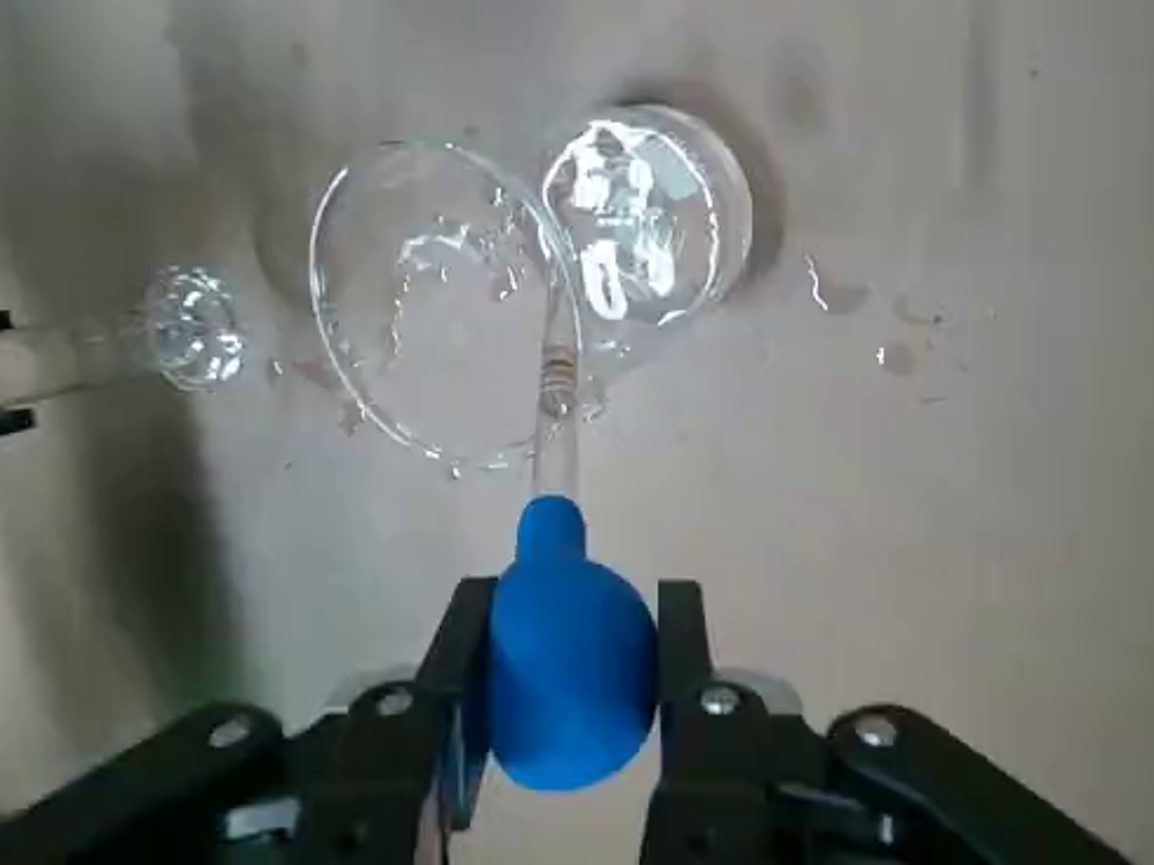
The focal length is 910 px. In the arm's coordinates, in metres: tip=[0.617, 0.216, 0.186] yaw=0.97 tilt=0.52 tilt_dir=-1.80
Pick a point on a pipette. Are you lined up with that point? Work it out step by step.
Pipette: pixel (562, 515)
Where the gripper would land: (864, 324)
Offset right in the image ≈ -0.007 m
Offset up in the image ≈ 0.016 m, after correcting for the viewing angle (in raw pixels, the point is below the landing spot)
Image right, in the arm's axes = (cos(yaw), sin(yaw)) = (cos(0.97), sin(0.97)) = (0.565, 0.825)
Image up, in the arm's axes = (-sin(yaw), cos(yaw)) = (-0.825, 0.565)
Move = offset right × image right + offset up × image up = -0.007 × (0.565, 0.825) + 0.016 × (-0.825, 0.565) = (-0.017, 0.003) m
New position = tip + move = (0.617, 0.216) + (-0.017, 0.003) = (0.600, 0.219) m
Length of the move = √((-0.017)² + 0.003²) = 0.017 m
Lined up (within 0.02 m)? 0.017 < 0.02, so yes
